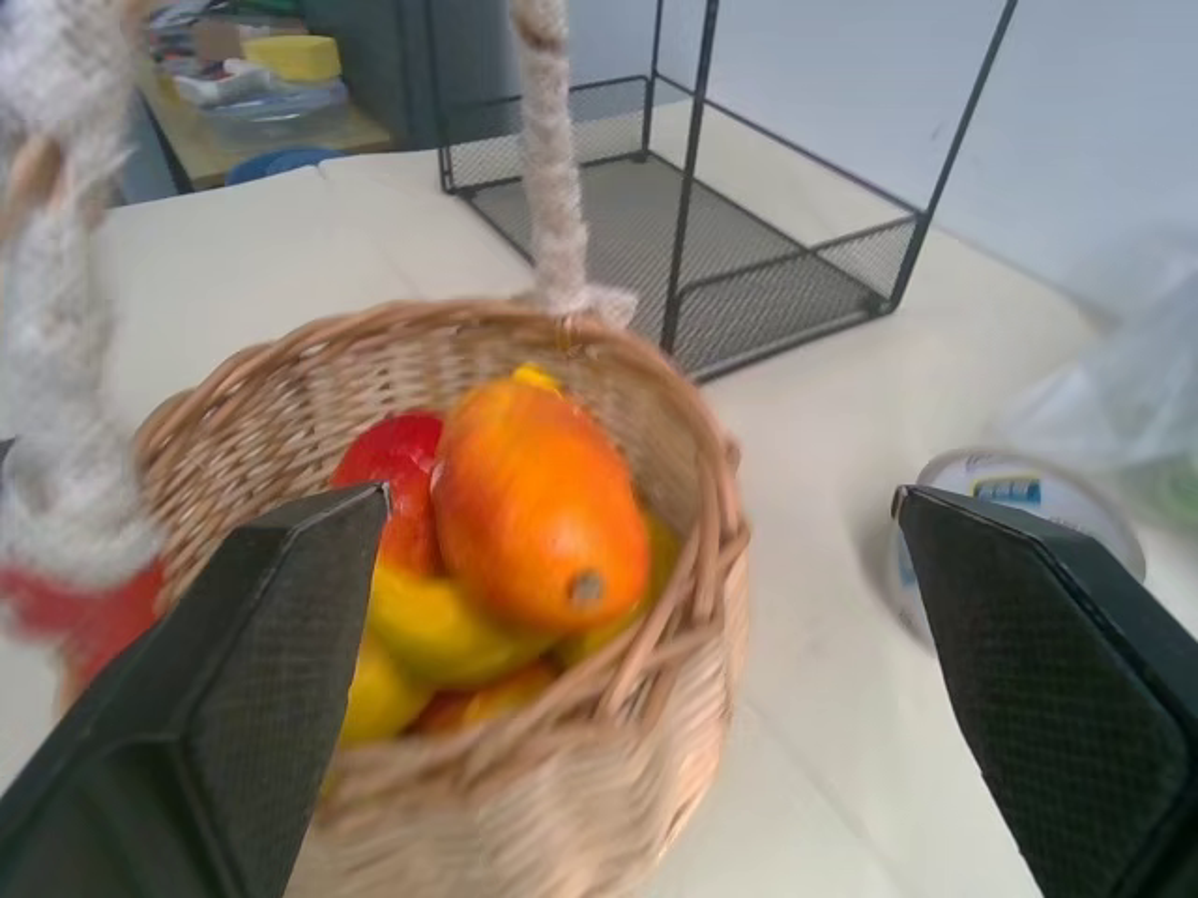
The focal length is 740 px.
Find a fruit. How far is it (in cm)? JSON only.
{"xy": [538, 519], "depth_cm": 18.4}
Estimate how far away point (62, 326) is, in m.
0.10
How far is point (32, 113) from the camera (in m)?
0.10
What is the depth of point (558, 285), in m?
0.26
